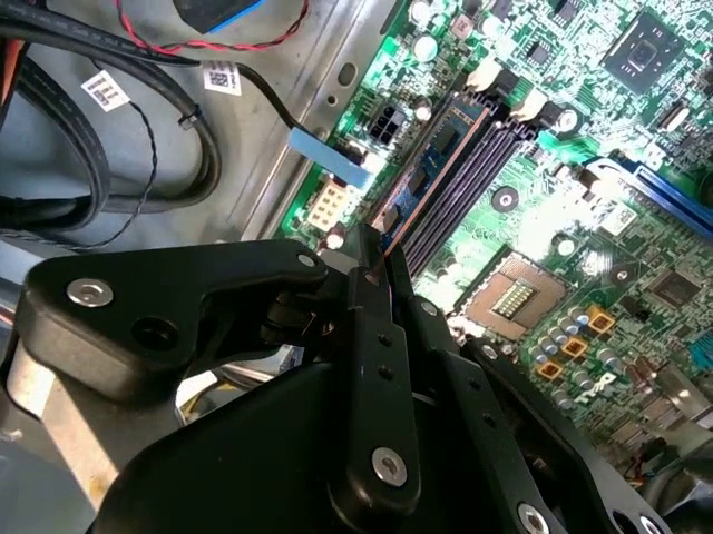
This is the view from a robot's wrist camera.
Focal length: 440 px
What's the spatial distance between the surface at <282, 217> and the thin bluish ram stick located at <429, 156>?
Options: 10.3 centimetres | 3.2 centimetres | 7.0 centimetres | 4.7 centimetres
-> 7.0 centimetres
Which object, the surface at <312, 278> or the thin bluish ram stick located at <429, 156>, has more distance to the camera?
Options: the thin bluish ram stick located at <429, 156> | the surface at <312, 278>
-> the thin bluish ram stick located at <429, 156>
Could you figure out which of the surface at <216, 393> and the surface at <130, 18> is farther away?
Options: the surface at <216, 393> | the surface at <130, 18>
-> the surface at <216, 393>
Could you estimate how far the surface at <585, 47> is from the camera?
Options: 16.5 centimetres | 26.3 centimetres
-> 16.5 centimetres
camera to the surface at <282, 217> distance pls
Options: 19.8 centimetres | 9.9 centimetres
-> 19.8 centimetres
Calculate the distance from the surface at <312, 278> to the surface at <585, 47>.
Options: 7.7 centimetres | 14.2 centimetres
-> 14.2 centimetres
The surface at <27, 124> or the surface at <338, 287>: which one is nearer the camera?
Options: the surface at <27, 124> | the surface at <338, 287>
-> the surface at <338, 287>
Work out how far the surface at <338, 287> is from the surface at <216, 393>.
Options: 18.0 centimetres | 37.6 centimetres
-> 18.0 centimetres
